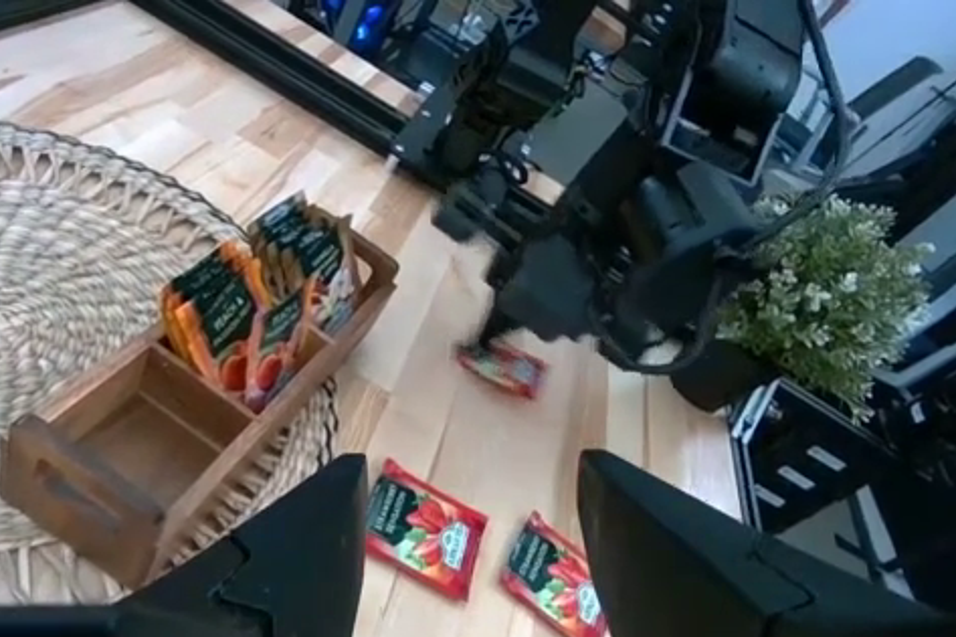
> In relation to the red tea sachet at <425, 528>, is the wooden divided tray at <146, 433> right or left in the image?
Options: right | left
left
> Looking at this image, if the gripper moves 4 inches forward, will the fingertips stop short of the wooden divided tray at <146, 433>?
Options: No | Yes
Yes
